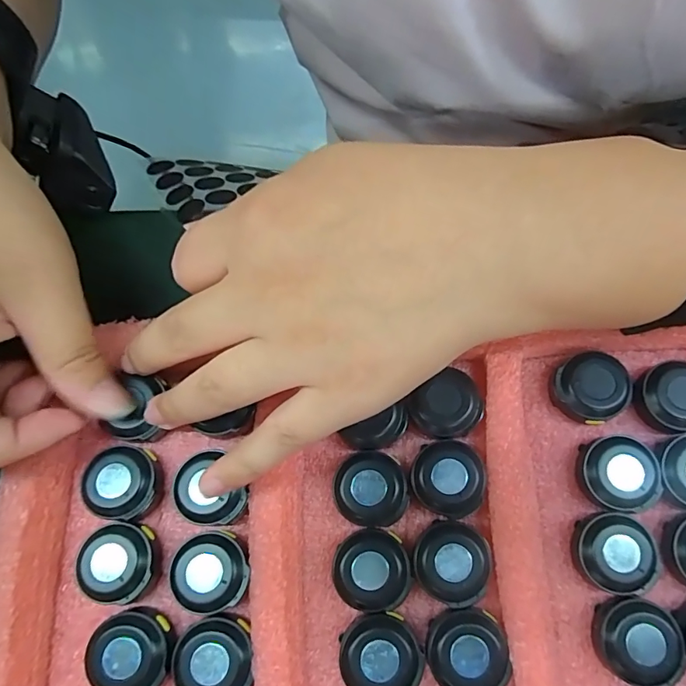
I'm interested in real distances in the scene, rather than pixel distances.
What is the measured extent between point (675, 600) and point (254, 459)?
17.1 centimetres

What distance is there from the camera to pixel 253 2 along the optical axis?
1.298 m

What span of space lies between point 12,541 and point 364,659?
5.46 inches

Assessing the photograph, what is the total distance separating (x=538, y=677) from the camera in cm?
14.6

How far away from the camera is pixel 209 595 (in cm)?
16.6

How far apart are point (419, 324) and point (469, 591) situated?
0.334ft

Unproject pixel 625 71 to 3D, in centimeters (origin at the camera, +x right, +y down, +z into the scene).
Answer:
(10.9, -10.2, 18.1)

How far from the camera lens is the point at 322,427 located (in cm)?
15.5

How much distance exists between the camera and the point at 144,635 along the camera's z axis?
0.165 metres

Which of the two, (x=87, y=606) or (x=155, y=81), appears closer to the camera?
(x=87, y=606)

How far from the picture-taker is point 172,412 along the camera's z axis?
18.0 cm

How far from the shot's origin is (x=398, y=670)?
151 mm

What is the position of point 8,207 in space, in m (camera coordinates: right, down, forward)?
(-0.110, -0.043, 0.170)

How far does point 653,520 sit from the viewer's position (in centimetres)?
17.2

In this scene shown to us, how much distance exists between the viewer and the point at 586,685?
15.2cm

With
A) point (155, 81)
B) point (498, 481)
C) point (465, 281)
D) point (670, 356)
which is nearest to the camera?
point (465, 281)

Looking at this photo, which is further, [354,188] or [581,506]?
[581,506]

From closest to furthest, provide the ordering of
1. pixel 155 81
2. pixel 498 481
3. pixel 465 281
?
pixel 465 281, pixel 498 481, pixel 155 81

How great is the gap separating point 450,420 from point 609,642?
99 mm

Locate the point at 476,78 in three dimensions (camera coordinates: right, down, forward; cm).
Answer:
(5.8, -10.9, 20.5)

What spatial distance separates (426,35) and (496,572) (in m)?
0.212

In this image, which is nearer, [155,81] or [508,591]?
[508,591]

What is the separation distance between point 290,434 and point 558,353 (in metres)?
0.122
